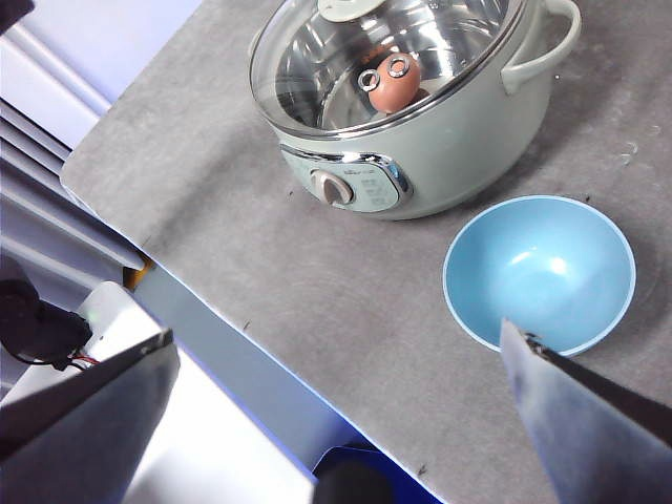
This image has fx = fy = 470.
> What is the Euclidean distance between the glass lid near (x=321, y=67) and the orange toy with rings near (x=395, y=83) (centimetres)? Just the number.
9.5
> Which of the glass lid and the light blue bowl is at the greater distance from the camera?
glass lid
